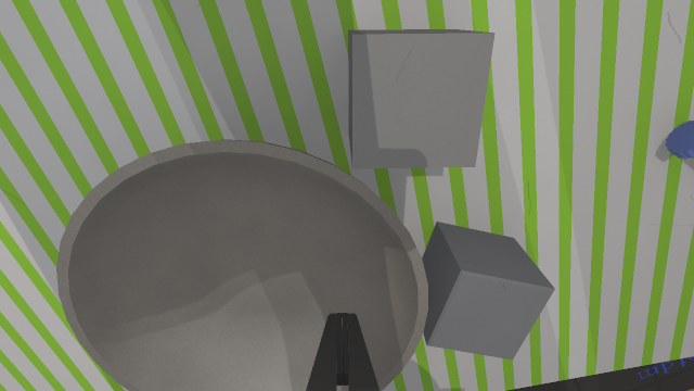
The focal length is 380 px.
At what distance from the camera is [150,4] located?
3.99 inches

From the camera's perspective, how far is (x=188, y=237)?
0.419ft

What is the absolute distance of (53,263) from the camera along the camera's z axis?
0.445 feet

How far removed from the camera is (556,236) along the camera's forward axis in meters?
0.136

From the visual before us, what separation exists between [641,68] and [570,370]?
12.8 centimetres

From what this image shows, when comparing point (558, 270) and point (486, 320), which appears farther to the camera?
point (558, 270)

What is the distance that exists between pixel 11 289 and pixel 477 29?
18.4cm

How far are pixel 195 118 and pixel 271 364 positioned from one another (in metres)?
0.094

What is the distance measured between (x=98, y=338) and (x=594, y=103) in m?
0.170

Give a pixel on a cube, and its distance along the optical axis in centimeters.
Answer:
(416,97), 8.4 centimeters

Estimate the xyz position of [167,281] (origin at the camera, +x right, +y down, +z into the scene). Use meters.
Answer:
(-0.063, 0.030, 0.132)

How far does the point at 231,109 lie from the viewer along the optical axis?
114 millimetres

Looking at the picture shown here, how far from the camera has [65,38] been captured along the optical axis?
0.342 feet

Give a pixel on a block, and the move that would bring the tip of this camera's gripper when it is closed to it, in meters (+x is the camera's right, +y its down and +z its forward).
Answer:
[480, 291], offset (0.040, -0.010, -0.007)

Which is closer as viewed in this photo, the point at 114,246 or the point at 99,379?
the point at 114,246

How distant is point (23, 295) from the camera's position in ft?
0.464

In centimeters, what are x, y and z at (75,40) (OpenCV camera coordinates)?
(-7.6, -4.3, 10.5)

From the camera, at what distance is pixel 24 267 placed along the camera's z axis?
13.6 centimetres

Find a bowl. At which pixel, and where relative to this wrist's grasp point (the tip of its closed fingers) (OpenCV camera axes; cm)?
(235, 269), offset (-3.8, -1.1, 1.8)

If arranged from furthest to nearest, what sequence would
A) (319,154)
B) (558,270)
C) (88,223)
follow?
1. (558,270)
2. (319,154)
3. (88,223)
